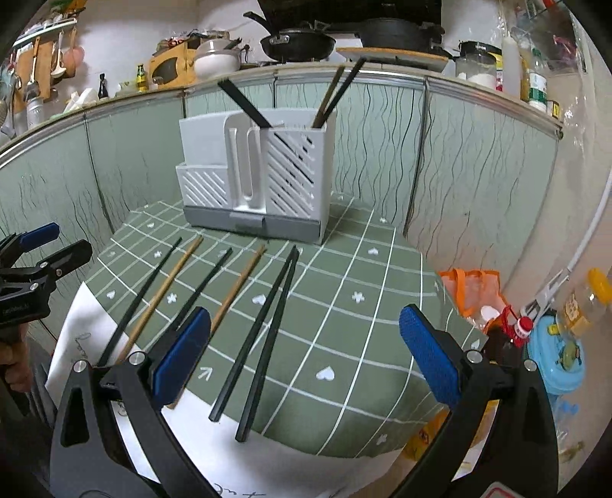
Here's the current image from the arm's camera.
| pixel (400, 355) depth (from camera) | 192 mm |
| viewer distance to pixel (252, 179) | 309 mm |
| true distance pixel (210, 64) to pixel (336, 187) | 673 mm |
